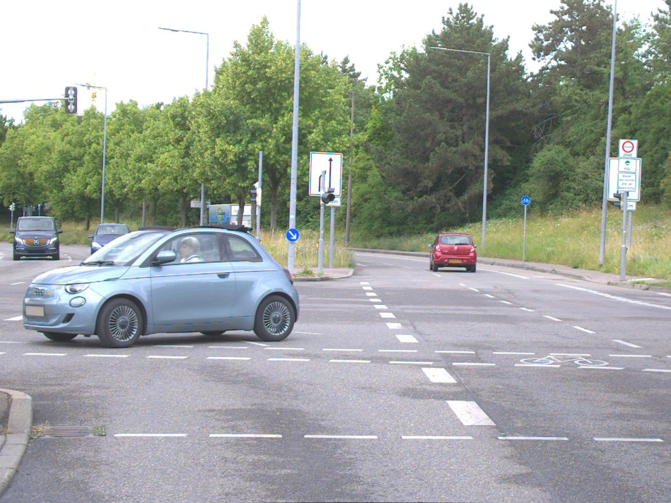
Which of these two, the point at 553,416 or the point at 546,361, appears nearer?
the point at 553,416

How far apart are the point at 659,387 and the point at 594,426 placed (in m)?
3.14

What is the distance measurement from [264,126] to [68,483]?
5387 cm

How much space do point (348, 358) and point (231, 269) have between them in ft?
8.08

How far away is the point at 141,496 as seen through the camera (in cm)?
810

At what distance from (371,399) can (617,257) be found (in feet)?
147

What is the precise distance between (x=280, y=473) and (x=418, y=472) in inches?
33.6

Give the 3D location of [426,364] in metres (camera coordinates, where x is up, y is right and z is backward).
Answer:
(-1.26, 1.02, -16.05)

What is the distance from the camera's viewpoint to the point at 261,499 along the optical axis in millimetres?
8130

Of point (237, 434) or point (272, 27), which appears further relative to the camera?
point (272, 27)

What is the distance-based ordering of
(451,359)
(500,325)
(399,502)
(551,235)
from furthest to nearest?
(551,235), (500,325), (451,359), (399,502)

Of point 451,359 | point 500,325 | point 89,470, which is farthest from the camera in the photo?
point 500,325

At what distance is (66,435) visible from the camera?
10.4 metres

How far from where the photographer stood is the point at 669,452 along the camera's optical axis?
32.3 feet

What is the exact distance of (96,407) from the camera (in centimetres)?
1179

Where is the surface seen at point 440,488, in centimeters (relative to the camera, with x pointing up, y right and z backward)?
(-139, 62, -849)

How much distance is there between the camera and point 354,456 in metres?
9.64

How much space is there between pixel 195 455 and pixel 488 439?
87.9 inches

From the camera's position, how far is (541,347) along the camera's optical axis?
61.8 ft

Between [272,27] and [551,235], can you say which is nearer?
[272,27]

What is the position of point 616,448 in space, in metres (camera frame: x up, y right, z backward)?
(-1.36, 1.95, -9.94)

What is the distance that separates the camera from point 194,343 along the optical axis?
61.4 ft

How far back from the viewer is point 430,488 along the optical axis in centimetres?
843
